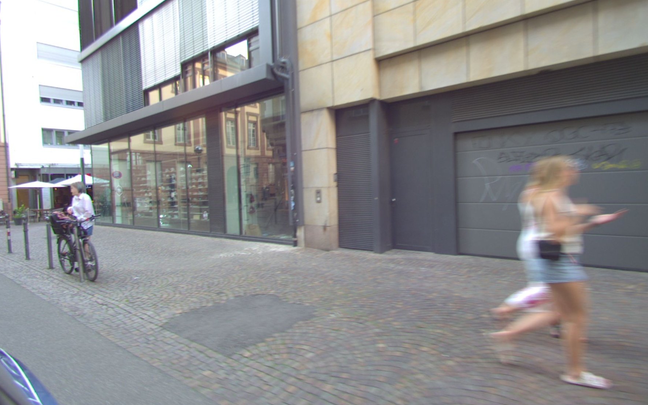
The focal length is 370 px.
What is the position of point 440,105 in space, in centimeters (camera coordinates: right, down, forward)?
(225, -184, 710)

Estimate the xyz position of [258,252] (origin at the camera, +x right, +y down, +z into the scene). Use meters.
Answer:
(-1.49, 1.10, 8.29)

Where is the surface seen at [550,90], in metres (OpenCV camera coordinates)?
(3.64, -1.75, 5.94)

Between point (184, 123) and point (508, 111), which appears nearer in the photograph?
point (508, 111)

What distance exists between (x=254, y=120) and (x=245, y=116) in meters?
0.29

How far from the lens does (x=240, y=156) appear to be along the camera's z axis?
10368 mm

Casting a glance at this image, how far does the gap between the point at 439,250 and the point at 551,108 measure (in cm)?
306

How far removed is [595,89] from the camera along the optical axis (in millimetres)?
5608

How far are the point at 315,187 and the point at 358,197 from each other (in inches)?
39.6

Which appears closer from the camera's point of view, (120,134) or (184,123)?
(184,123)

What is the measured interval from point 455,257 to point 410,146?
230 centimetres

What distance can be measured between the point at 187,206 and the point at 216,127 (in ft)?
9.40

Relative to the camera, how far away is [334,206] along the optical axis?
27.0 ft

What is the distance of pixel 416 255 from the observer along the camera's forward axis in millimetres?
7294

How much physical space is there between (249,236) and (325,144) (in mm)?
3630

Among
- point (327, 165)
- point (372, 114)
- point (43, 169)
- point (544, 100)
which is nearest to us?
point (544, 100)

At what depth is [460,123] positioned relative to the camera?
6876 mm

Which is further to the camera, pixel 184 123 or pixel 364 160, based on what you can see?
pixel 184 123

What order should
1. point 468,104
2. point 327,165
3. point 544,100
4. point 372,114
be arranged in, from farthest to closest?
point 327,165 > point 372,114 > point 468,104 > point 544,100

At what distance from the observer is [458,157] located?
23.0 ft

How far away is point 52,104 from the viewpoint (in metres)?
24.9

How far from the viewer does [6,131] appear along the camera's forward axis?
2295 cm

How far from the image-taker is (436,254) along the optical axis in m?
7.27
